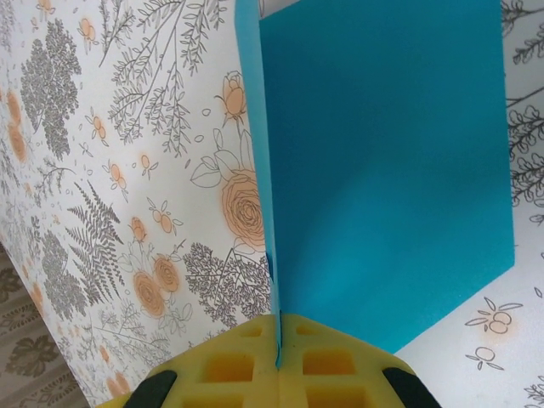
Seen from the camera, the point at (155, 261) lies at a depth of 242 mm.
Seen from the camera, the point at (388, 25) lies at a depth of 106 mm.
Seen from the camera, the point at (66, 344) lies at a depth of 466 mm.
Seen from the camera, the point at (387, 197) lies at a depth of 121 mm.
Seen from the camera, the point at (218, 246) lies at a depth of 193 mm.
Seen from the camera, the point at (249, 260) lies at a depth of 180 mm.
